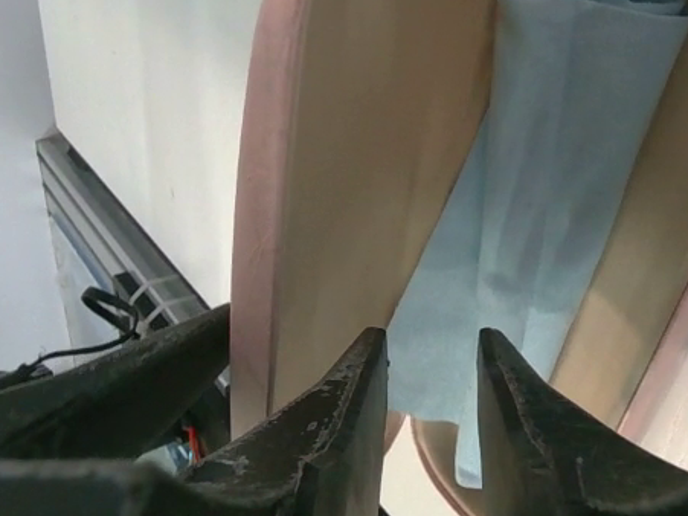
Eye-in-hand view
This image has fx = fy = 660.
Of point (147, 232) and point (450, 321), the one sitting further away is point (147, 232).
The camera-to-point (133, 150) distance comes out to 41.9 cm.
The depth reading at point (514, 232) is 14.4 cm.
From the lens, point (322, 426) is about 9.0 cm away.
